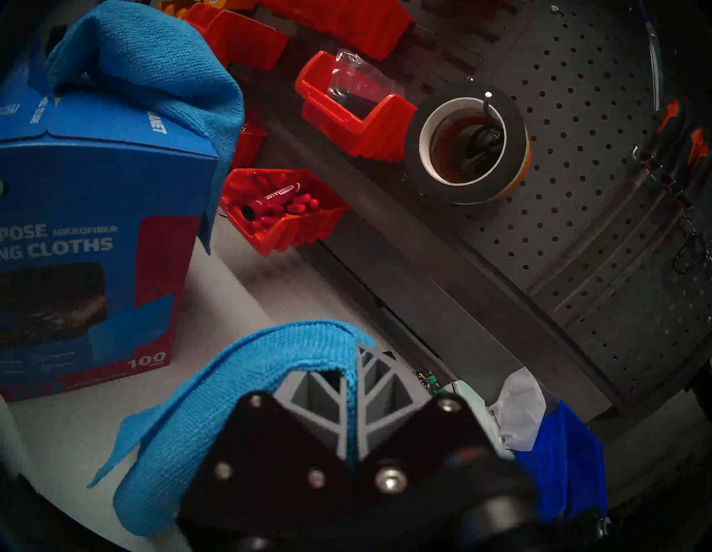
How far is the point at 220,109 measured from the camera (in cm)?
16.8

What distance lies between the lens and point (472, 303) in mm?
398

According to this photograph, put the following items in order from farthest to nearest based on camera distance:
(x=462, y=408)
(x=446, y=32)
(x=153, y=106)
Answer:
(x=446, y=32) → (x=153, y=106) → (x=462, y=408)

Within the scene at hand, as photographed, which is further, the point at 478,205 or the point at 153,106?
the point at 478,205

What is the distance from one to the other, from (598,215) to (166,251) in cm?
43.9

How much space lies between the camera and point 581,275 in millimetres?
303

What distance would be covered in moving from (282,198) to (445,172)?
0.205 metres

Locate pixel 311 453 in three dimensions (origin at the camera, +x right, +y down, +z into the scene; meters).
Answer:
(-0.009, 0.041, 0.059)

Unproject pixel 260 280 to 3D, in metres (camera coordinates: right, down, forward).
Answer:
(-0.148, 0.011, 0.435)

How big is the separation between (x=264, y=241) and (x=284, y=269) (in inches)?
6.82

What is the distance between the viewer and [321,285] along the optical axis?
50.3 centimetres

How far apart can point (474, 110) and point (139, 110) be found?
0.276 m

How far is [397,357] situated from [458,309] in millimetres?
153

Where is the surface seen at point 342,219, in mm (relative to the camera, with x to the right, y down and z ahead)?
(-14, -87, 427)

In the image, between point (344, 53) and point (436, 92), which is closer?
point (436, 92)

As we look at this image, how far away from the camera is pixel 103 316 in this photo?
0.168 meters

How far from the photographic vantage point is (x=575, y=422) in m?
0.305

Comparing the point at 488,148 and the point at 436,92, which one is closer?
the point at 436,92

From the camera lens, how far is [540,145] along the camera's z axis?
0.295 meters

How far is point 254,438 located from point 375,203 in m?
0.409

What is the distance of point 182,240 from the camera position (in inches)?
6.82

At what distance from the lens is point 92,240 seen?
0.127 meters

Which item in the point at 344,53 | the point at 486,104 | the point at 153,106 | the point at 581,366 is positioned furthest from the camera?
the point at 581,366
